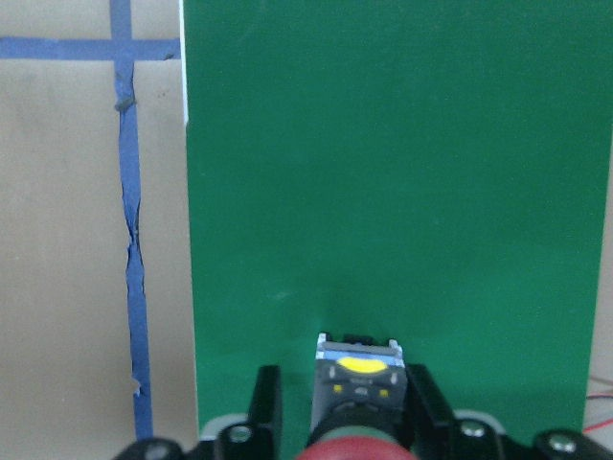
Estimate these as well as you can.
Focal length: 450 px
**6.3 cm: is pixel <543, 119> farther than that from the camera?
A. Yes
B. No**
A

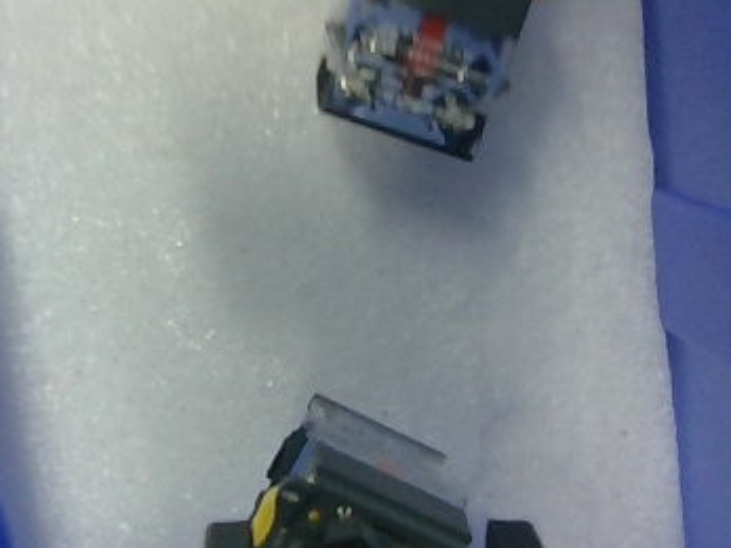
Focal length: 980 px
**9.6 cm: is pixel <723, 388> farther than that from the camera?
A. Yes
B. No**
A

